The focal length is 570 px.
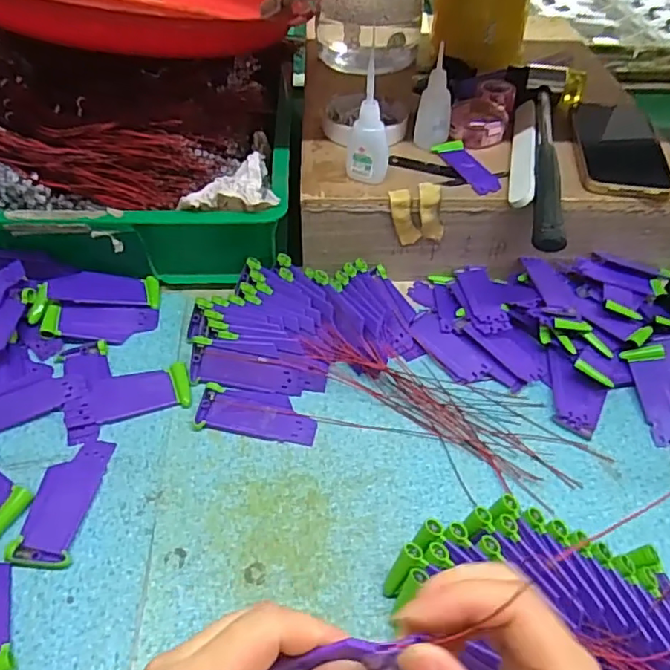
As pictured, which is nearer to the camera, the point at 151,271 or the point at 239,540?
the point at 239,540

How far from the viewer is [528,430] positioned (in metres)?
0.422

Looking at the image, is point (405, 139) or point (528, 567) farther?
point (405, 139)

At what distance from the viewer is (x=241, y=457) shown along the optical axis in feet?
1.319

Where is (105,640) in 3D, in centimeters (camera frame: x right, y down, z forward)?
(-13.1, 17.4, 32.2)

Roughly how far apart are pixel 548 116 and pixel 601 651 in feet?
1.463

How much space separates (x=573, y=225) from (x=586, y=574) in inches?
12.01

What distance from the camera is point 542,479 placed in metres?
0.395

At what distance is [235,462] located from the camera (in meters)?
0.400

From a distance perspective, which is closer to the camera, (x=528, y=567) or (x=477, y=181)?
(x=528, y=567)

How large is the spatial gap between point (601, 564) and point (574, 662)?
146 mm

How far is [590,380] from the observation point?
44.0 centimetres

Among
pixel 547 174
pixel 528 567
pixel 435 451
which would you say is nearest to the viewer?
pixel 528 567

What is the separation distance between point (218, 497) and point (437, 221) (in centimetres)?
28.4

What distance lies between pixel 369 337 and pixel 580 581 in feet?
0.721

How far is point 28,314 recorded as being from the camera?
1.512ft

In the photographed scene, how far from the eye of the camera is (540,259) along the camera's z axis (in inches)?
20.03

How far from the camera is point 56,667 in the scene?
313 millimetres

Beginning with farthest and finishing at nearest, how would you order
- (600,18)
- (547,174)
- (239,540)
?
(600,18)
(547,174)
(239,540)

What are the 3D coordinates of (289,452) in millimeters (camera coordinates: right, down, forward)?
(-33, 84, 405)

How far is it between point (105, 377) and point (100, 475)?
82 millimetres

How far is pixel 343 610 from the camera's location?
0.335m

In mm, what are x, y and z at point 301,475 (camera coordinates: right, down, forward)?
(-23, 97, 393)
